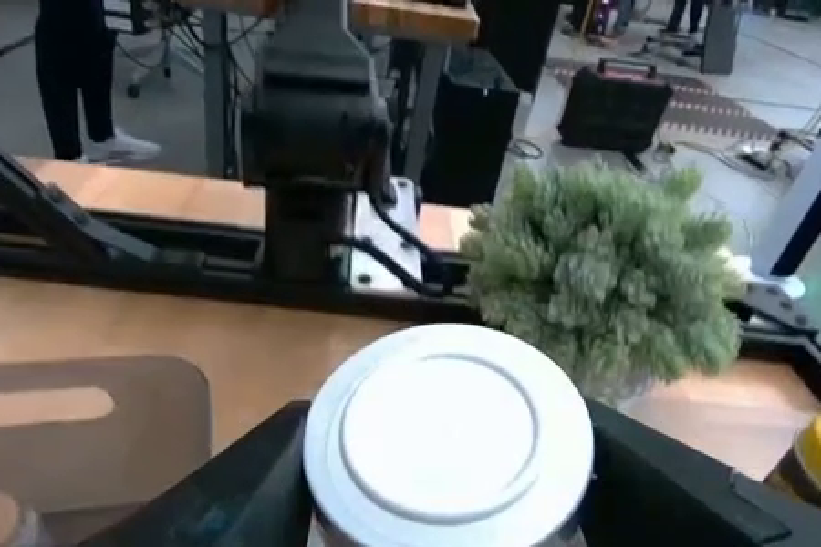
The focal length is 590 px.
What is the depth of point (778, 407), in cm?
40.1
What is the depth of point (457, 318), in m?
0.431
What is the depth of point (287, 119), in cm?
33.6
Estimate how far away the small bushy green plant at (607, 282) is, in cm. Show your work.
Physical size ≈ 14.6 cm
Opposite edges: (469, 293), (735, 272)
Size in pixels = √((735 - 469)² + (293 - 272)²) = 267 px
Depth = focal length · physical size / size in pixels = 590 · 14.6 / 267 = 32.3 cm
